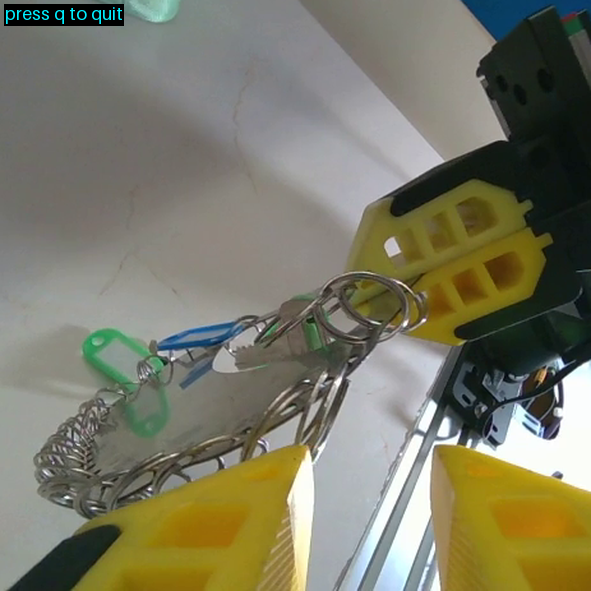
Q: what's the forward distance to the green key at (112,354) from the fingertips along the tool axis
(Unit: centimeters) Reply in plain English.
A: 16.1cm forward.
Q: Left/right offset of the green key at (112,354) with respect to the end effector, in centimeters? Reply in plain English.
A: 14.1cm left, roughly.
